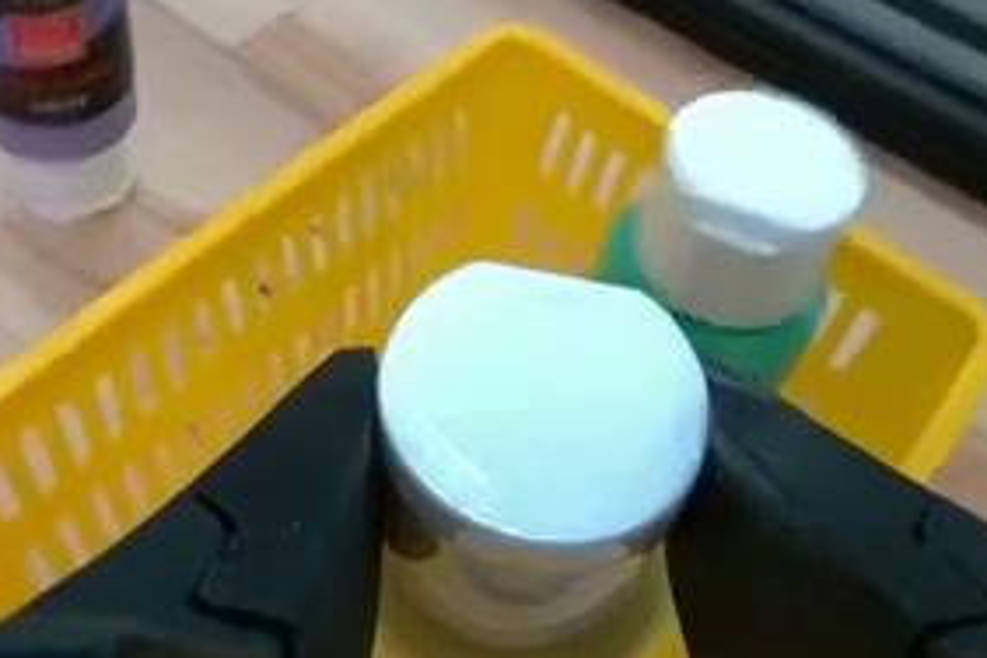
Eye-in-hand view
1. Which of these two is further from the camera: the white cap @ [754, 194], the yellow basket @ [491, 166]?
The yellow basket
